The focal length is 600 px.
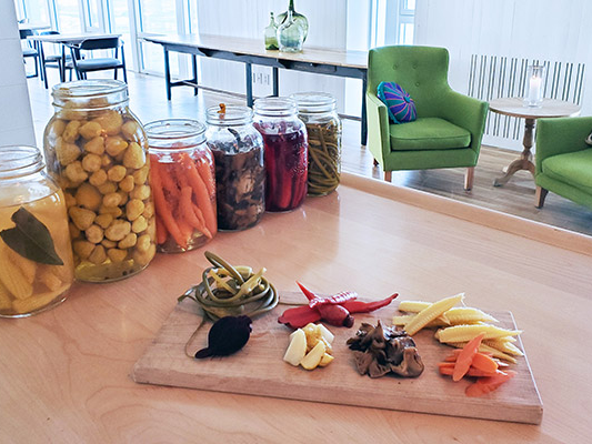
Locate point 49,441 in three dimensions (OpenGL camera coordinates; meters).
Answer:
(-0.26, -0.23, -0.62)

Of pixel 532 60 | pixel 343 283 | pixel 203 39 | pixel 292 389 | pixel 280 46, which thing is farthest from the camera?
pixel 203 39

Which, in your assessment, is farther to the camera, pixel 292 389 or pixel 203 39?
pixel 203 39

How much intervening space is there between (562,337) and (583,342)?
0.03m

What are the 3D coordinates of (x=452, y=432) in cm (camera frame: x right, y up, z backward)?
(17, -23, -64)

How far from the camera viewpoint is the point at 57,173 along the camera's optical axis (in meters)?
0.87

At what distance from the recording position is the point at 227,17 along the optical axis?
7.20 meters

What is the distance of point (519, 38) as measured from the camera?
4518 millimetres

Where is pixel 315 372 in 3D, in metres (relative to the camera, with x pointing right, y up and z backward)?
(0.02, -0.18, -0.70)

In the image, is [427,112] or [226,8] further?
[226,8]

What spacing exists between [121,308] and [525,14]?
14.4 ft

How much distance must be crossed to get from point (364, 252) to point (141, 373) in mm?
458

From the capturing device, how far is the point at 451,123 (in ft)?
13.2

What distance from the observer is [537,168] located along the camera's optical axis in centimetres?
353

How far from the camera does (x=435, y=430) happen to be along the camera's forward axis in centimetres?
64

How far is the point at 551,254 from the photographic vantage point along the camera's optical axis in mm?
1024

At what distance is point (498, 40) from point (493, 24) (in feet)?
0.41

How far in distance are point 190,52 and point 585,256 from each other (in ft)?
18.5

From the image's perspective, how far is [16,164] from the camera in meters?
0.79

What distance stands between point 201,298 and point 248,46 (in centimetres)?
542

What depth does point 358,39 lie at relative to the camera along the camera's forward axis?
5720 mm

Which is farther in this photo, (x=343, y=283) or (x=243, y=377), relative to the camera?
(x=343, y=283)

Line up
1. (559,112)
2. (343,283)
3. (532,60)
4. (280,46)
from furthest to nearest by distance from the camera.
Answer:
1. (280,46)
2. (532,60)
3. (559,112)
4. (343,283)
